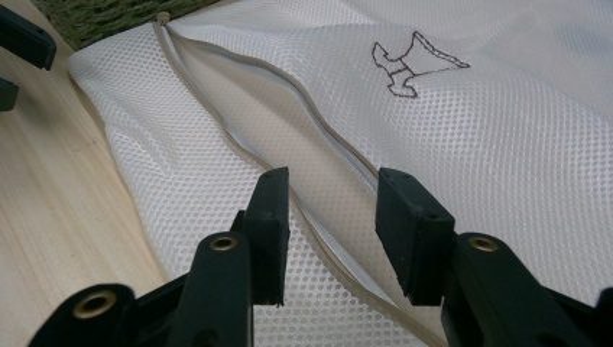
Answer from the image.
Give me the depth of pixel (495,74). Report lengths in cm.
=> 24 cm.
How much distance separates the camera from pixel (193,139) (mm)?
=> 211 mm.
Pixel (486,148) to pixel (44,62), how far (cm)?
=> 29 cm.
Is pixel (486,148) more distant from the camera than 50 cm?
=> No.
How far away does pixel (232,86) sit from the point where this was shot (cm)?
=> 24 cm.
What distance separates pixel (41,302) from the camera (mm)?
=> 158 mm.
